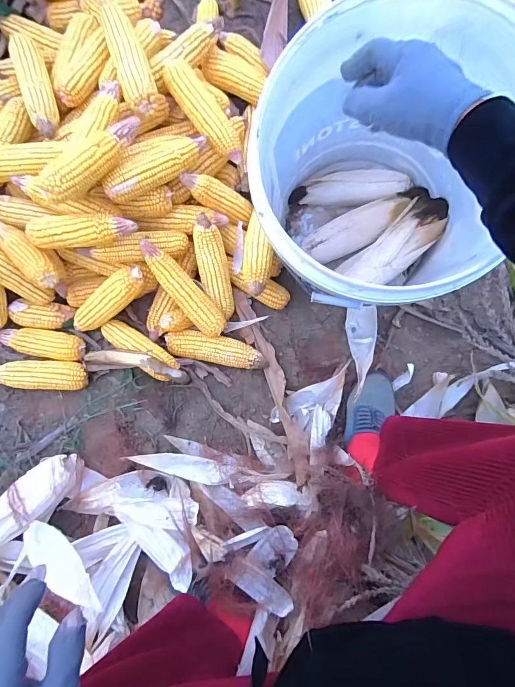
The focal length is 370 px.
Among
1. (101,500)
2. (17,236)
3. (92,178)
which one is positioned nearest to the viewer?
(92,178)

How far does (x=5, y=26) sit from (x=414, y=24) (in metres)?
0.801

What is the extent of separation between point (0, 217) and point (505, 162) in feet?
2.415

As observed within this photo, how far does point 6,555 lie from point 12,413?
0.872 ft

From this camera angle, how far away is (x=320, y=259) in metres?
0.708

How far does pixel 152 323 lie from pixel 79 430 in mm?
262

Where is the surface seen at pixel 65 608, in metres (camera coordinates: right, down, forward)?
(-0.331, 0.456, 0.615)

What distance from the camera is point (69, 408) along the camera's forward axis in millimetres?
734

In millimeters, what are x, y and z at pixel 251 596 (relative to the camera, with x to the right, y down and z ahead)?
(-11, 411, 590)

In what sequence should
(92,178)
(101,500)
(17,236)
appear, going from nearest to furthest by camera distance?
(92,178) < (17,236) < (101,500)

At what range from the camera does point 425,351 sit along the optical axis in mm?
737

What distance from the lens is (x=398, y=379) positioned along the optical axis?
2.380ft

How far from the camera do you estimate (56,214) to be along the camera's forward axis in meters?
0.640

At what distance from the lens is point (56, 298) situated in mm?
725

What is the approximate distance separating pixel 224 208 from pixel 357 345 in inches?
13.81

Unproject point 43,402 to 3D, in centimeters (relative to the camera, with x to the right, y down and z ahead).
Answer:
(-43.3, 11.9, 73.4)

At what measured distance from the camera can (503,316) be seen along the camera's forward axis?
2.043ft

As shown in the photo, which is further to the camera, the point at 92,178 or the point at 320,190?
the point at 320,190

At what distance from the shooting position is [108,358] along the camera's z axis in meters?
0.658

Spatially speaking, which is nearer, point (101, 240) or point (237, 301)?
point (101, 240)

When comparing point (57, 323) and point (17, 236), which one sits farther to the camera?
point (57, 323)

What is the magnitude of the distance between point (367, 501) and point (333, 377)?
0.227m

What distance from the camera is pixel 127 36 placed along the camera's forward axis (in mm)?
633
